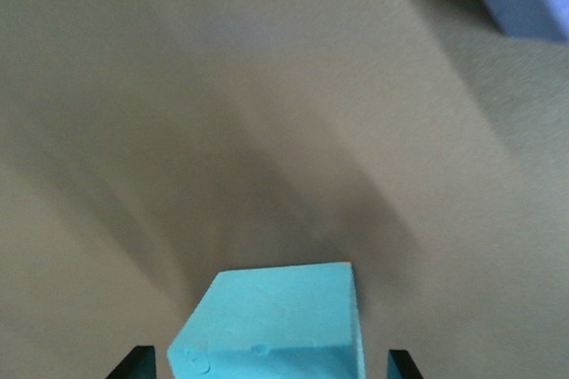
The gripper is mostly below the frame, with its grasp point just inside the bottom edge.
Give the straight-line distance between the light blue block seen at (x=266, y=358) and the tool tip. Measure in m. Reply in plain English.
Estimated at 0.050 m.
